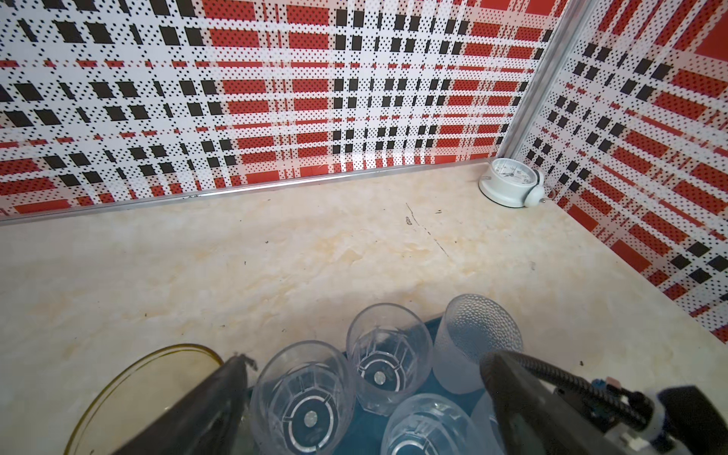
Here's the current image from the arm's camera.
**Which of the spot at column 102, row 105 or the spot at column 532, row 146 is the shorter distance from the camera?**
spot at column 102, row 105

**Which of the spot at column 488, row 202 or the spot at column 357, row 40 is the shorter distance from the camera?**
spot at column 357, row 40

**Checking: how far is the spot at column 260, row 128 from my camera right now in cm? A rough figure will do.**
51

